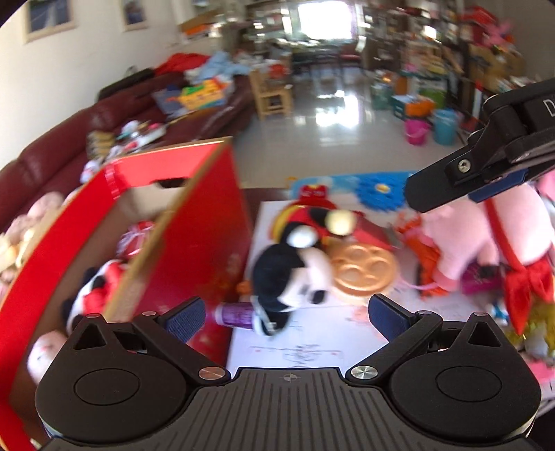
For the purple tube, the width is 36 millimetres.
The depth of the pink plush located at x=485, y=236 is 250 millimetres.
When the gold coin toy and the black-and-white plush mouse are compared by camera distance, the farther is the gold coin toy.
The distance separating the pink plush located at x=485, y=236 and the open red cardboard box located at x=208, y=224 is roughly 356 millimetres.
